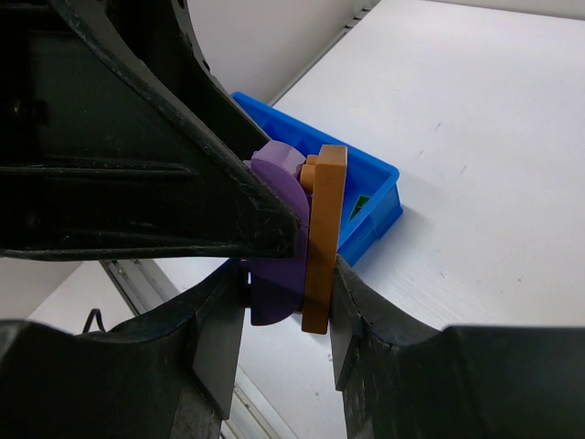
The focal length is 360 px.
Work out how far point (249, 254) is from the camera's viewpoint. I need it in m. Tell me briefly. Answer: Depth: 0.109 m.
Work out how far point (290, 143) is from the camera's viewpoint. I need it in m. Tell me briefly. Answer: Depth: 0.576 m.
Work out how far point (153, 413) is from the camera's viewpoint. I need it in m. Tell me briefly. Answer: Depth: 0.061 m.
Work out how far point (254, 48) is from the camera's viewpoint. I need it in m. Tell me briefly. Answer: Depth: 0.667 m.
